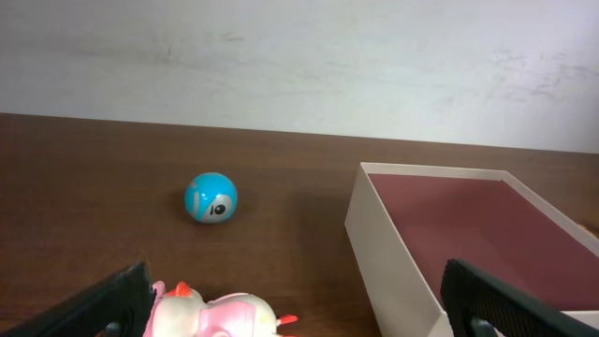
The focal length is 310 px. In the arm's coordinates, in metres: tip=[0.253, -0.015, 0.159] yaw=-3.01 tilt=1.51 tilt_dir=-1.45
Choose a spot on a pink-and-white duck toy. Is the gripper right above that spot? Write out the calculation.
Pink-and-white duck toy: pixel (236, 316)
Going straight down, the gripper lands: below the picture
Gap right in the picture: about -0.029 m
Gap up in the picture: about 0.066 m
Picture right, in the arm's axes = (cos(yaw), sin(yaw)) = (cos(-3.01), sin(-3.01)) = (-0.991, -0.131)
Picture up, in the arm's axes = (-sin(yaw), cos(yaw)) = (0.131, -0.991)
Move = gap right * picture right + gap up * picture up = -0.029 * (-0.991, -0.131) + 0.066 * (0.131, -0.991) = (0.037, -0.062) m
Target = tip + move = (0.253, -0.015) + (0.037, -0.062) = (0.290, -0.077) m
Length of the move = sqrt(0.037^2 + (-0.062)^2) = 0.072 m
Lined up (within 0.02 m)? 0.072 >= 0.02, so no
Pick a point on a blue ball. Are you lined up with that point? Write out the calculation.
Blue ball: pixel (211, 193)
Going straight down, the gripper lands: below the picture
Gap right in the picture: about -0.082 m
Gap up in the picture: about 0.211 m
Picture right, in the arm's axes = (cos(yaw), sin(yaw)) = (cos(-3.01), sin(-3.01)) = (-0.991, -0.131)
Picture up, in the arm's axes = (-sin(yaw), cos(yaw)) = (0.131, -0.991)
Move = gap right * picture right + gap up * picture up = -0.082 * (-0.991, -0.131) + 0.211 * (0.131, -0.991) = (0.109, -0.198) m
Target = tip + move = (0.253, -0.015) + (0.109, -0.198) = (0.362, -0.213) m
Length of the move = sqrt(0.109^2 + (-0.198)^2) = 0.226 m
Lined up (within 0.02 m)? 0.226 >= 0.02, so no
